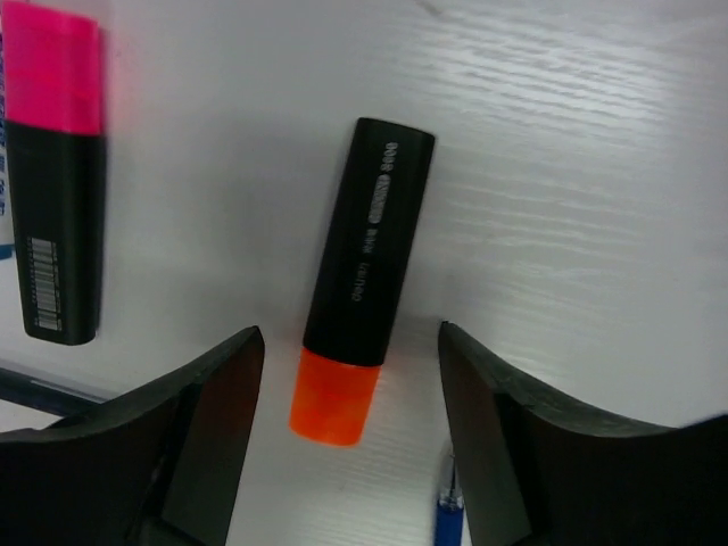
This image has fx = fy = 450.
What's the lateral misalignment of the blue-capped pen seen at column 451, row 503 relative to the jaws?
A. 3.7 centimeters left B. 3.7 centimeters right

B

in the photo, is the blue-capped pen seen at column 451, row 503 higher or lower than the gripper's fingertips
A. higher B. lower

B

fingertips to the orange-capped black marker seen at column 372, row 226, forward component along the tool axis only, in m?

0.016 meters

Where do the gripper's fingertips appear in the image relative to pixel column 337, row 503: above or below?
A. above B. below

A

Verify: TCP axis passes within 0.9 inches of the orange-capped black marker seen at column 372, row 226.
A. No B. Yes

A

